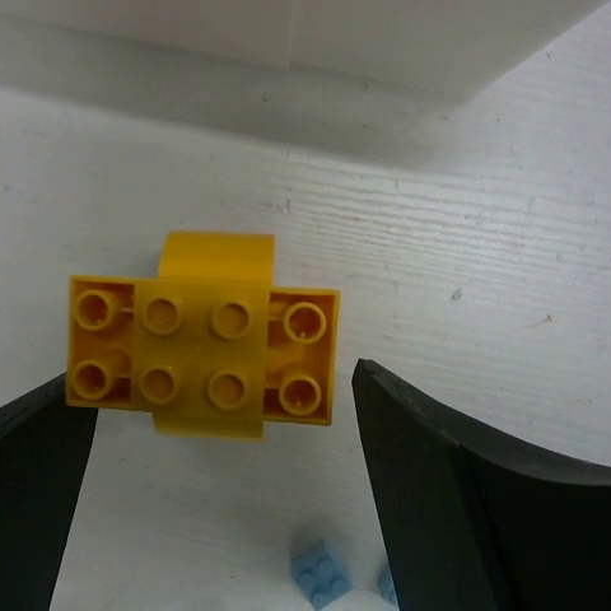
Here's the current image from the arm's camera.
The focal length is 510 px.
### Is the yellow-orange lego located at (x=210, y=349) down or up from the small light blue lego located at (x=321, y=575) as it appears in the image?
up

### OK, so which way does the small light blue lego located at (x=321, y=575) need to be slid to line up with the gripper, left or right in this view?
left

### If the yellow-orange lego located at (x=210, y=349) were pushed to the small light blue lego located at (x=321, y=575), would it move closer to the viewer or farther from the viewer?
farther

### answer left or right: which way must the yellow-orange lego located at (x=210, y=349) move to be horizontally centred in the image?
right

